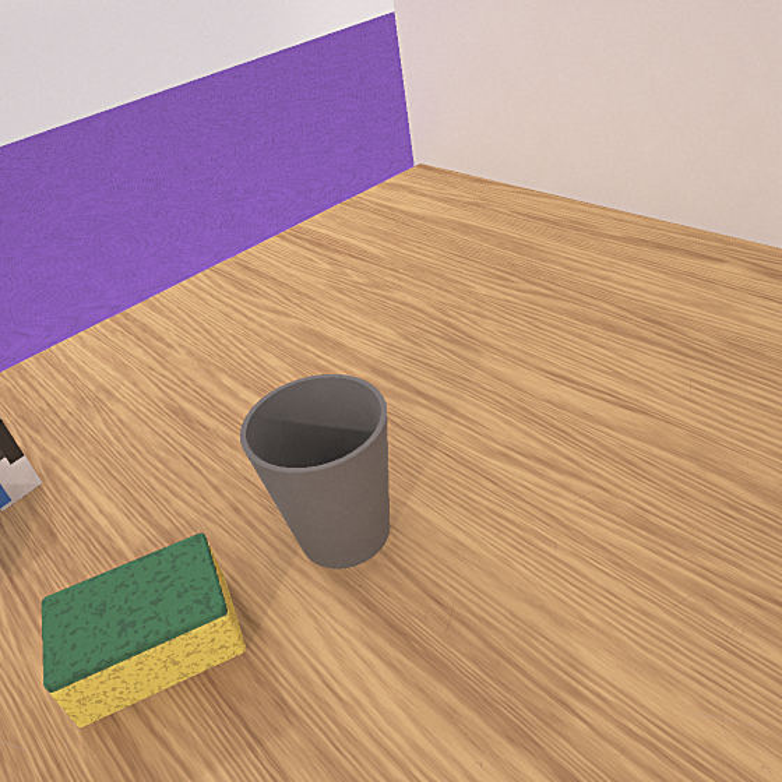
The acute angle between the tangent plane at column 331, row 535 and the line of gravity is 8°.
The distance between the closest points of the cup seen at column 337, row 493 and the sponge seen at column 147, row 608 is 4cm.
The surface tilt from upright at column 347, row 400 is 8°.
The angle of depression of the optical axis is 38°.
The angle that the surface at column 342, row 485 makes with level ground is 83°.
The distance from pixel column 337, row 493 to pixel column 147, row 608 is 11cm.
